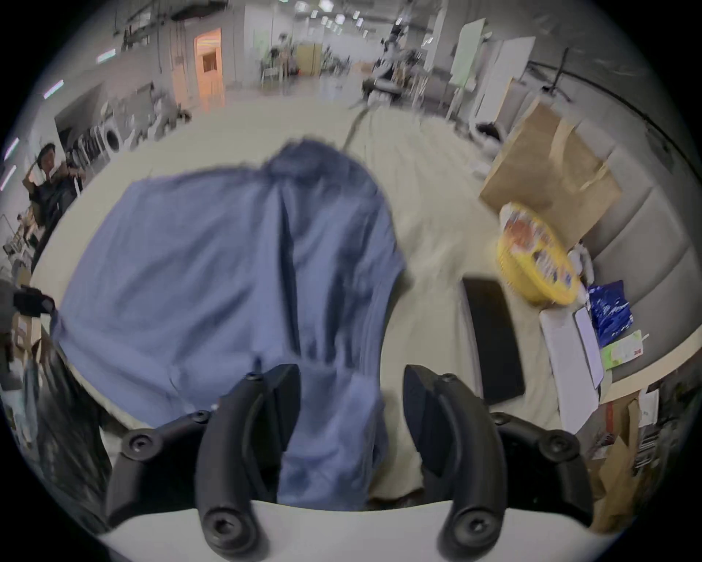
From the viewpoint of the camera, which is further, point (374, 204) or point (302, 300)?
point (374, 204)

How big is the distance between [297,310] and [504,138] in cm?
85.1

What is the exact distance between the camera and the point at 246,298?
8.12 inches

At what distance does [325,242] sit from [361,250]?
45 millimetres

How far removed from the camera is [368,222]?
0.273 meters

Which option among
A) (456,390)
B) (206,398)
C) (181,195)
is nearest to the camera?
(456,390)

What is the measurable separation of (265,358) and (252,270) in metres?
0.102

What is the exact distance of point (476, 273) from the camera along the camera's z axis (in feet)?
0.857

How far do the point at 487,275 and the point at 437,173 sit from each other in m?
0.257

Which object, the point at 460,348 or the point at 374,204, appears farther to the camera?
the point at 374,204

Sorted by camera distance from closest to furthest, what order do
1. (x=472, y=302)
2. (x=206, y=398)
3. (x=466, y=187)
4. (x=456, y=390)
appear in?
(x=456, y=390) < (x=206, y=398) < (x=472, y=302) < (x=466, y=187)

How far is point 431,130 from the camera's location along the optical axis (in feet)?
1.877

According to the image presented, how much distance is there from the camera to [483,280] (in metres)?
0.247

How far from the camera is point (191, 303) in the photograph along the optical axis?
0.630 ft

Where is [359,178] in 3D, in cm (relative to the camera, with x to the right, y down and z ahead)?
(1.5, -17.7, 32.7)

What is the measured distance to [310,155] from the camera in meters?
0.295

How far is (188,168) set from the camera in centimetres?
32.8

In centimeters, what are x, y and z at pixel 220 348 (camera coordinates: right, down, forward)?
(-13.1, 6.7, 17.6)

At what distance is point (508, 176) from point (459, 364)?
341 mm

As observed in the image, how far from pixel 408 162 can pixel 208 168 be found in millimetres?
431

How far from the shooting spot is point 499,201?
1.069 feet

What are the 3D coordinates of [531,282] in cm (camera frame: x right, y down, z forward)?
(24.6, 0.1, 21.5)
